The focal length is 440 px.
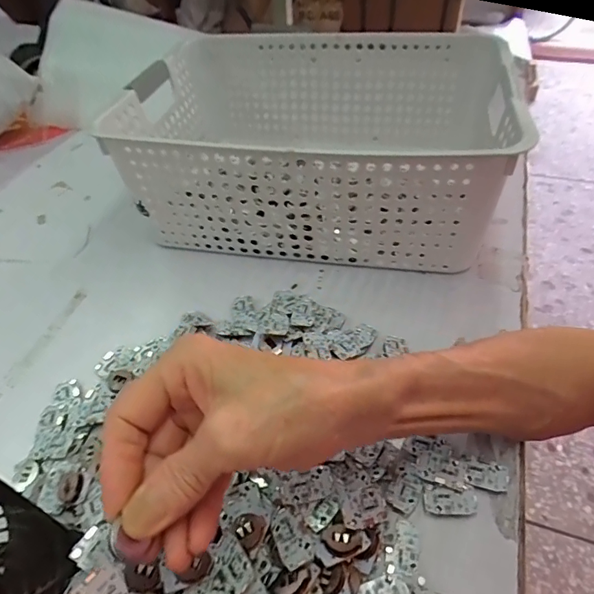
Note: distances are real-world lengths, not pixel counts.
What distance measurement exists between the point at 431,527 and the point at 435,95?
1.528 feet

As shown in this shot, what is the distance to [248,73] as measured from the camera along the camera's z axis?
55.0 centimetres

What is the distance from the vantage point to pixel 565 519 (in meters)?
0.984

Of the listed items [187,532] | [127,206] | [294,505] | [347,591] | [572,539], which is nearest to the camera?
[187,532]

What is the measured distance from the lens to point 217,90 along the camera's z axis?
21.50 inches

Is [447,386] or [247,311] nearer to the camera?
[447,386]

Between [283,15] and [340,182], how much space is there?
26.97 inches

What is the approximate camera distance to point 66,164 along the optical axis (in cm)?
58.3

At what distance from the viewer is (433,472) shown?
265mm

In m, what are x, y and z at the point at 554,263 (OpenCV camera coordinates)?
(0.923, -0.122, 1.586)

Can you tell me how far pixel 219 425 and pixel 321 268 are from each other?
0.845 ft

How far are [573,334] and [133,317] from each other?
1.081 ft

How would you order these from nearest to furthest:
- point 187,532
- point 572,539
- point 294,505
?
point 187,532 < point 294,505 < point 572,539

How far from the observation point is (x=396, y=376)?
0.207 m

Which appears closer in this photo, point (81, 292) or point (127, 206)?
point (81, 292)

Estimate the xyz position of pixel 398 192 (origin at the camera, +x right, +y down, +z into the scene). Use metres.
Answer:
(0.075, -0.077, 0.327)

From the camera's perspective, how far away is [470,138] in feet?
1.773

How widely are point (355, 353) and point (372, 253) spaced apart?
0.110 metres

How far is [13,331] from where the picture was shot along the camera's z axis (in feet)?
1.251

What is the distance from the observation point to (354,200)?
0.340 m

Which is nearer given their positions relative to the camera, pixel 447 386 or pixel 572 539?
pixel 447 386

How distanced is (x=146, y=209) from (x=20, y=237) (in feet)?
0.578

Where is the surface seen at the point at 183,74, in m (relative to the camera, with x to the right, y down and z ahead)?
(-0.129, -0.253, 0.502)
